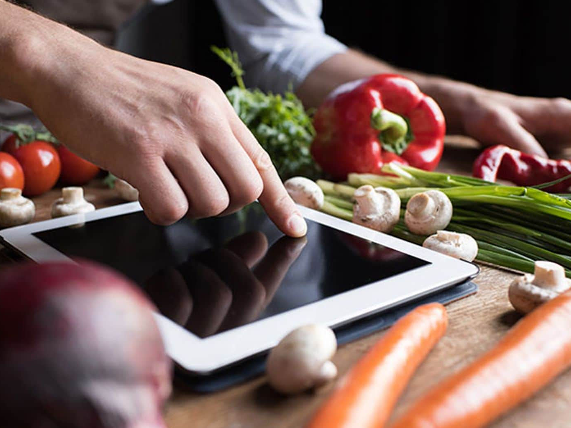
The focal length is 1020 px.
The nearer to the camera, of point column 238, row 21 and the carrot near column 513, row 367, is the carrot near column 513, row 367.
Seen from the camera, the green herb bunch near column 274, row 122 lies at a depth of 87.0 cm.
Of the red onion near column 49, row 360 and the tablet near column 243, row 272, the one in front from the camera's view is the red onion.
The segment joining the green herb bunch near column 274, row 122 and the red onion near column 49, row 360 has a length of 52.4 cm.
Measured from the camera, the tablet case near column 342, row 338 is 49.9 cm away.
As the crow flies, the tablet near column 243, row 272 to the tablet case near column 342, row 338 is 8.3 cm.
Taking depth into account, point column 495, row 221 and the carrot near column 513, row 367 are 22.0 cm apart.
